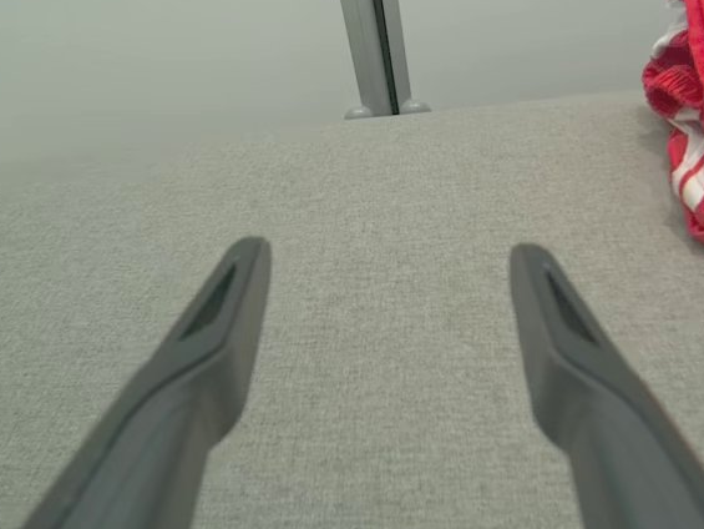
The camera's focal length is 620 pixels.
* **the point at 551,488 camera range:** 20.8 centimeters
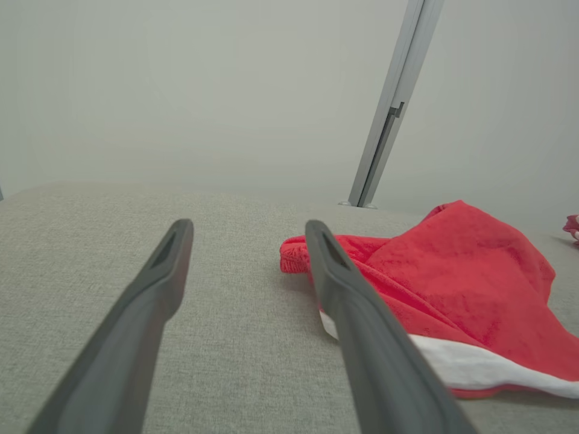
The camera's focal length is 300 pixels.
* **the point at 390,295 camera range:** 24.8 centimeters
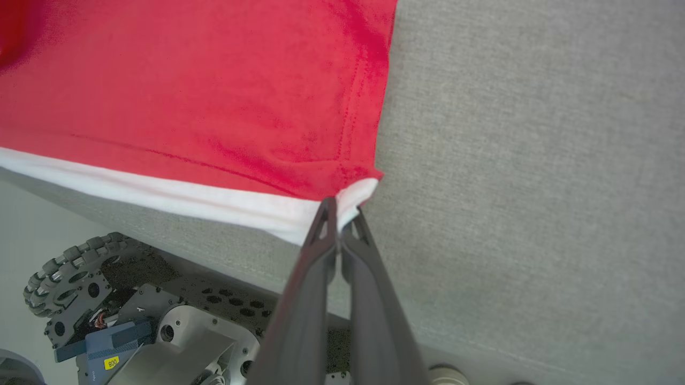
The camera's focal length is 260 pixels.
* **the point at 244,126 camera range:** 13.5 centimeters
